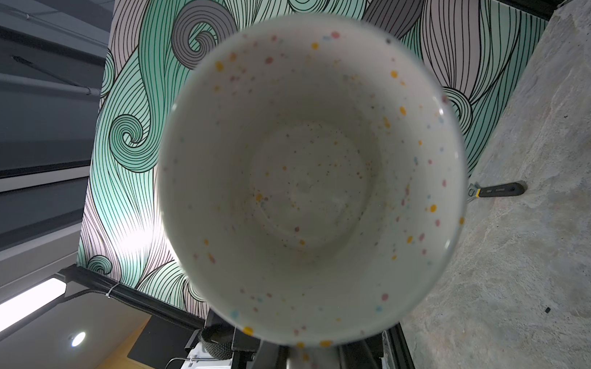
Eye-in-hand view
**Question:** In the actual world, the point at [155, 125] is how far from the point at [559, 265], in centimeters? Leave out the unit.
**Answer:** 84.0

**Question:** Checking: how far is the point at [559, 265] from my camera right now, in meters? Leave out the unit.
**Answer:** 0.281

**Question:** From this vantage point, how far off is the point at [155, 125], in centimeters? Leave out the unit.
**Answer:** 68.1

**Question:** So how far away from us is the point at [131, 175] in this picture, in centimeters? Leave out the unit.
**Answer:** 72.1

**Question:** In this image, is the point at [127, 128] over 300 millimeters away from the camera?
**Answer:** yes

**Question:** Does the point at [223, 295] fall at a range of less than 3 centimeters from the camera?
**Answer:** no

